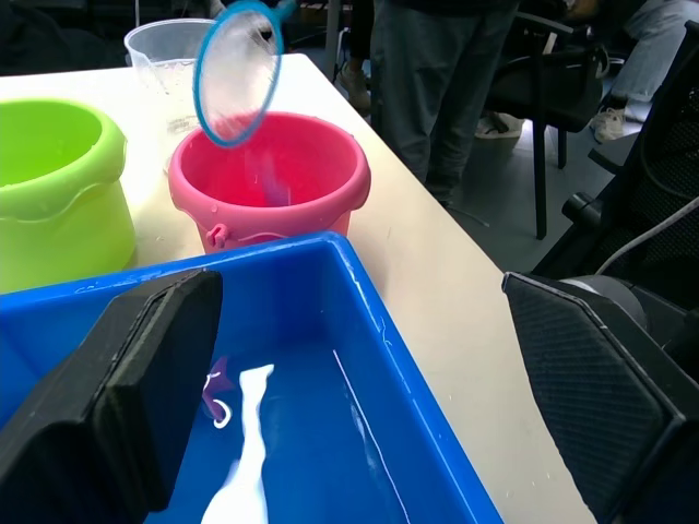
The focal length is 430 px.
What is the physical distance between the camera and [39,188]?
20.1 centimetres

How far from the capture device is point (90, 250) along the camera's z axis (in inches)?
9.58

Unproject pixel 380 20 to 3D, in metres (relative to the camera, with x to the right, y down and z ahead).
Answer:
(0.067, -0.516, 0.884)

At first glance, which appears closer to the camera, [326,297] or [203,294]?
[203,294]

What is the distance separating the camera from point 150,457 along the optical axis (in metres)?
0.06

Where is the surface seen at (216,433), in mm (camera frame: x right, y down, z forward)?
(-59, 75, 189)

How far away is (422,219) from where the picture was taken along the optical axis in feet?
1.13

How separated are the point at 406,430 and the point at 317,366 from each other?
0.254 ft

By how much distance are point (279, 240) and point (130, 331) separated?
0.464ft

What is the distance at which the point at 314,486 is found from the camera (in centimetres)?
17.7

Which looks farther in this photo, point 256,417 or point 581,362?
point 256,417

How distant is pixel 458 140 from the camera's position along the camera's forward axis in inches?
40.75

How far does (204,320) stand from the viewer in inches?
3.25

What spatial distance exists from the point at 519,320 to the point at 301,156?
219mm

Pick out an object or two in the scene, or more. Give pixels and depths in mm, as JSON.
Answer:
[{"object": "pink fish", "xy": [215, 408], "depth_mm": 198}, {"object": "person", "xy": [437, 78], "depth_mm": 910}]

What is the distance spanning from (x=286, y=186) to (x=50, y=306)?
0.16 metres

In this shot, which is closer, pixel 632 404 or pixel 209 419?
pixel 632 404

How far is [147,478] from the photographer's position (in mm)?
61
